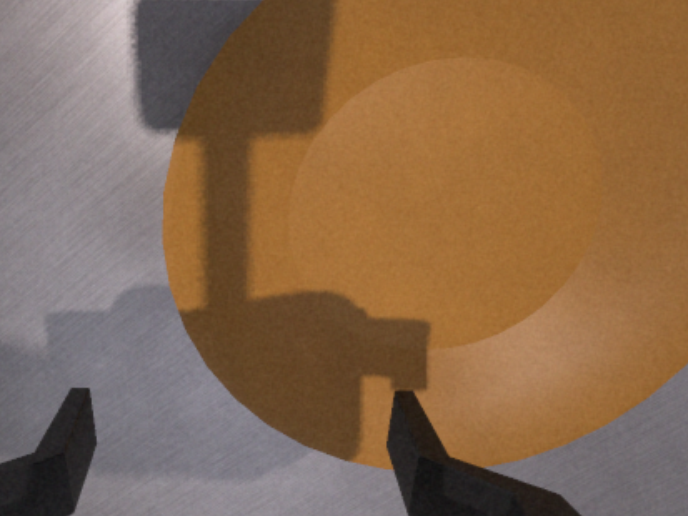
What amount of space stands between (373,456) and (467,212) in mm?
90

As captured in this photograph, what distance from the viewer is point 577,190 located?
0.608 feet

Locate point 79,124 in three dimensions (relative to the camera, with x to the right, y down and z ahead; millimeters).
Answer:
(-82, -42, 151)

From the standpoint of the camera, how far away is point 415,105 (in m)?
0.164

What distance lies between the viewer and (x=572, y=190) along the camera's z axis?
7.29 inches

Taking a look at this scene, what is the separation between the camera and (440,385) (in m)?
0.203

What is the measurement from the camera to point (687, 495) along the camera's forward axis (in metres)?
0.258

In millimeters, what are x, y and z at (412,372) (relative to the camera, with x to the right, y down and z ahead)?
(22, 40, 201)

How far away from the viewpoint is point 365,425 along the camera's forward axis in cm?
19.6

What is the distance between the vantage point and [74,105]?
0.148 m

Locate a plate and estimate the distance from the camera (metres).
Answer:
(473, 178), 0.178 metres

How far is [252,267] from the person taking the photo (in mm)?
171
